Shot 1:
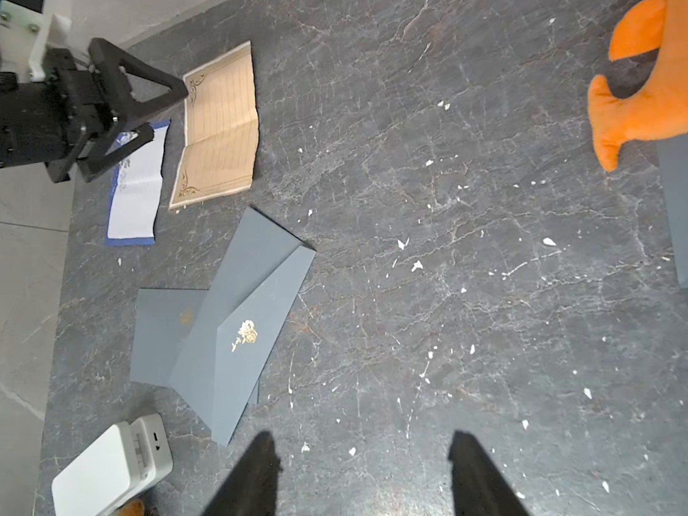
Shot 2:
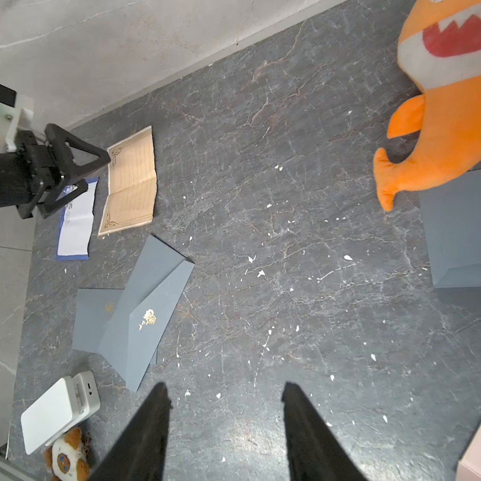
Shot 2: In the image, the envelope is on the left.
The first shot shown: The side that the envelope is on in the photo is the left.
